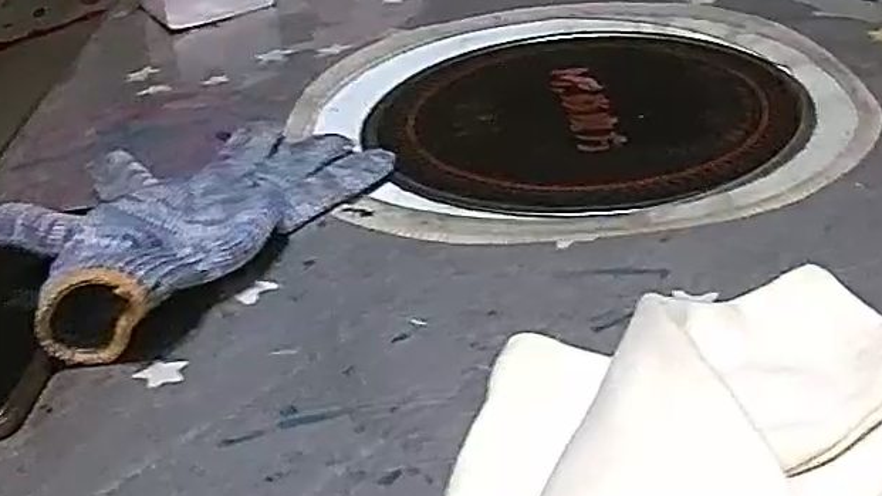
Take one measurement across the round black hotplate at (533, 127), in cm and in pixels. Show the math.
Actual size ~ 23.5 cm
Endpoints: (364, 139), (812, 108)
Size in pixels = sqrt((812 - 364)**2 + (139 - 108)**2) = 449 px
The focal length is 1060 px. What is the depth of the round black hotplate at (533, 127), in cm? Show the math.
Distance = focal length * actual size / size in pixels = 1060 * 23.5 / 449 = 55.5 cm
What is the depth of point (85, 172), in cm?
54.0
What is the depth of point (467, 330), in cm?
38.4
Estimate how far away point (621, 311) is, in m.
0.38
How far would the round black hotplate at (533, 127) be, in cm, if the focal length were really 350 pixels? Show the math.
Distance = focal length * actual size / size in pixels = 350 * 23.5 / 449 = 18.3 cm
